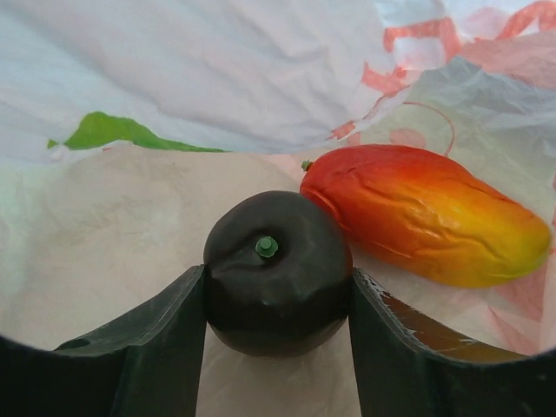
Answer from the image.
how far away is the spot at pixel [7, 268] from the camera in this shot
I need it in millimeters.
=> 195mm
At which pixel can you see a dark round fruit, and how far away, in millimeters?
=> [278, 300], 116mm
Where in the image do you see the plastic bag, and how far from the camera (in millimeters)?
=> [171, 87], 273mm
